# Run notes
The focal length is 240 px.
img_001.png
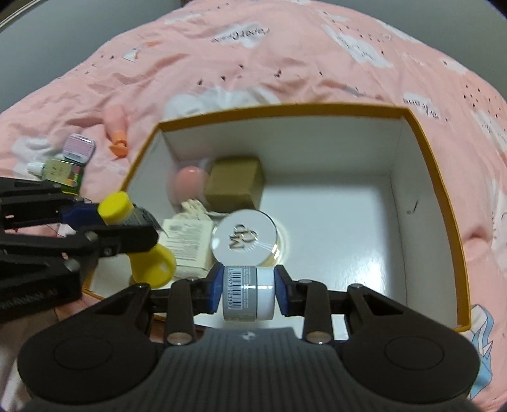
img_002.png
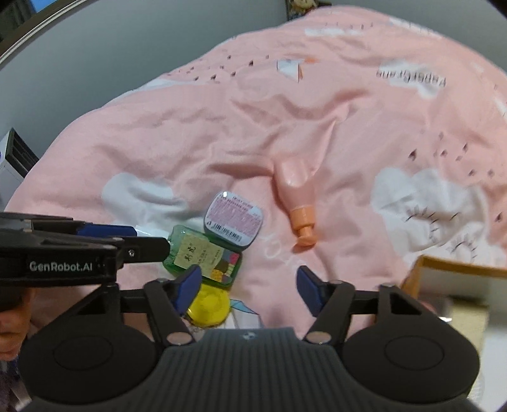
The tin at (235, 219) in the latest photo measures 6.0 cm across.
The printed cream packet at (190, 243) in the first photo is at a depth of 26.7 cm.
